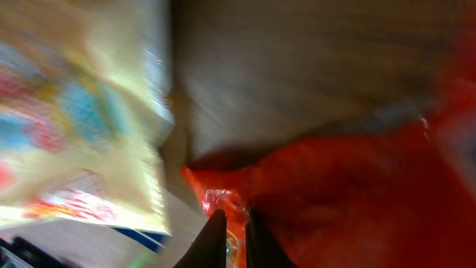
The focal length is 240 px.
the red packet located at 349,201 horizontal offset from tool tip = right: 0.040m
